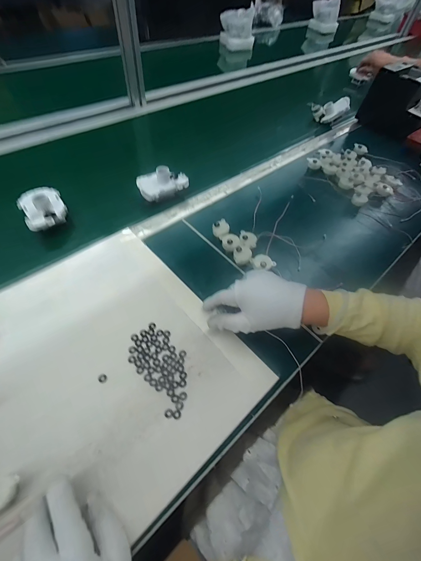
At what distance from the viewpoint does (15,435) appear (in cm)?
31.1

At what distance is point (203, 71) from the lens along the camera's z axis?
130.4cm

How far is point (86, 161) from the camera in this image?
0.834m

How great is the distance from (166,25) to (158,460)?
164.7 centimetres

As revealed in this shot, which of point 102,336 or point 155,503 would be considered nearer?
point 155,503

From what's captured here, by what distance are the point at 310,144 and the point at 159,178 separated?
47.2 cm

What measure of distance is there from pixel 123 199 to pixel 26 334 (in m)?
0.638

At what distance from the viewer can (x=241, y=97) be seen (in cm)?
72.7

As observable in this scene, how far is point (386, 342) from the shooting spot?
1.173 ft

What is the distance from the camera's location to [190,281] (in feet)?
1.460

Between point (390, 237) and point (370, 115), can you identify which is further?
point (370, 115)

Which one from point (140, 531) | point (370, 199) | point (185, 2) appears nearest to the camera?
point (140, 531)

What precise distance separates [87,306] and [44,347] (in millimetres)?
79

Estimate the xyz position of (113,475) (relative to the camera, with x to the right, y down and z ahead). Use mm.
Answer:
(-106, 213, 280)

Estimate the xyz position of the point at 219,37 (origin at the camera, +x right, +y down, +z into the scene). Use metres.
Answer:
(0.041, -1.131, 1.186)

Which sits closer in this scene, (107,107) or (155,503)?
(155,503)

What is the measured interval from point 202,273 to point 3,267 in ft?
4.990

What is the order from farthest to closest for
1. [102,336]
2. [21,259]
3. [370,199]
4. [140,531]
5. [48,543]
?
1. [21,259]
2. [370,199]
3. [102,336]
4. [140,531]
5. [48,543]

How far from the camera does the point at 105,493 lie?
0.879ft

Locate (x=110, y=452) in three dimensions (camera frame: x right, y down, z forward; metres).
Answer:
(-0.116, 0.198, 0.294)

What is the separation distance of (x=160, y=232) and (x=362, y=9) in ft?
7.562

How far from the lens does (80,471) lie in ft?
0.911

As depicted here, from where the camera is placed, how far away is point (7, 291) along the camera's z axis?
38.4cm
